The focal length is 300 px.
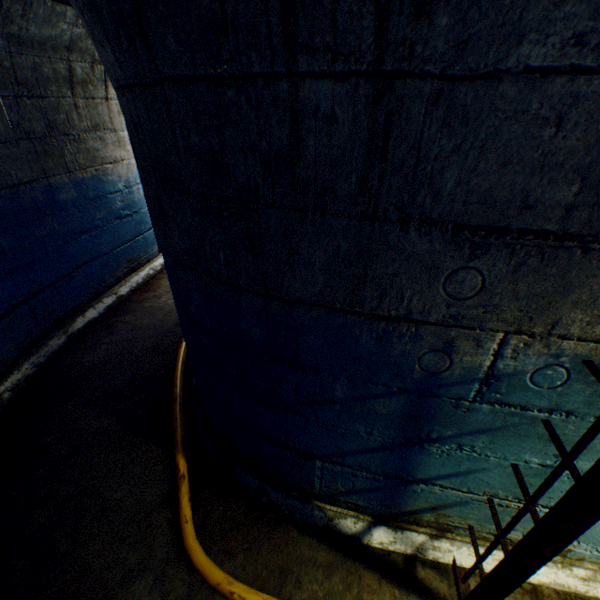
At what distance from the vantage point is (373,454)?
57.2 inches

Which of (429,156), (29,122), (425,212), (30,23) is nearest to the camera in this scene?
(429,156)

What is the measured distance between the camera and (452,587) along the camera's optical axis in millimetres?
1639

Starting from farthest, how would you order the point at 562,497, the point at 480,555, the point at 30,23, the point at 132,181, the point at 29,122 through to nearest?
the point at 132,181 > the point at 29,122 > the point at 30,23 > the point at 480,555 > the point at 562,497

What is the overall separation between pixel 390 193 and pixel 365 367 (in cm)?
66

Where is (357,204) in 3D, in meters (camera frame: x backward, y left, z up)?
(-0.86, -0.17, 0.27)

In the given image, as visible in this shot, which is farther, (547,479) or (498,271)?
(547,479)

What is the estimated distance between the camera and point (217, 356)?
1.57 m

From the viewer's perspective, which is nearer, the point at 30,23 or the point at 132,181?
the point at 30,23

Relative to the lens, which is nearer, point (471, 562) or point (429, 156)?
point (429, 156)

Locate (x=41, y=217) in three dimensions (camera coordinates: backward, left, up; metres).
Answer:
(-2.98, 2.57, 0.82)

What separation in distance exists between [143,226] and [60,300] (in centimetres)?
164

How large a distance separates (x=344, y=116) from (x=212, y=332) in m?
1.10

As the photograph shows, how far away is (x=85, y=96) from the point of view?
10.8 ft

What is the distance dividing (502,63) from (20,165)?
374 centimetres

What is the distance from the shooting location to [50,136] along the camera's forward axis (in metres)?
2.99

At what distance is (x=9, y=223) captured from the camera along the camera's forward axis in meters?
2.70

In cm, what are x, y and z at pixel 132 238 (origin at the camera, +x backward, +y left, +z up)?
(-425, 237, 87)

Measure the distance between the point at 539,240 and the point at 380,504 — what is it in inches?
62.7

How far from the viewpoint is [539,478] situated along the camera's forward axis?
51.7 inches

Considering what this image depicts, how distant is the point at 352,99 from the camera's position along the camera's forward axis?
0.72 metres

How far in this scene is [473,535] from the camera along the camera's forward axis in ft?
5.17

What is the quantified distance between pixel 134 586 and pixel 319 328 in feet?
5.97
